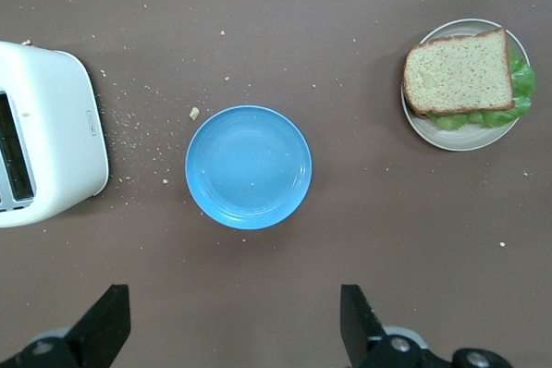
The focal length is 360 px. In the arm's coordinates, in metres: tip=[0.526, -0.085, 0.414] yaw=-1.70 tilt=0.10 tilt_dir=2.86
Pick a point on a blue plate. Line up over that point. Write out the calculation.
Blue plate: pixel (249, 159)
Spot straight below the gripper: (256, 147)
Offset right in the image: about -0.013 m
Offset up in the image: about -0.020 m
Image right, in the arm's axes = (cos(yaw), sin(yaw)) = (cos(-1.70), sin(-1.70)) = (-0.129, -0.992)
Image up, in the arm's axes = (-sin(yaw), cos(yaw)) = (0.992, -0.129)
Move = offset right * image right + offset up * image up = -0.013 * (-0.129, -0.992) + (-0.020) * (0.992, -0.129) = (-0.018, 0.015) m
Target = tip + move = (0.526, -0.085) + (-0.018, 0.015) = (0.508, -0.070) m
Distance to move = sqrt((-0.018)^2 + 0.015^2) = 0.023 m
Lined up before the move (within 0.02 m)? 0.023 >= 0.02, so no
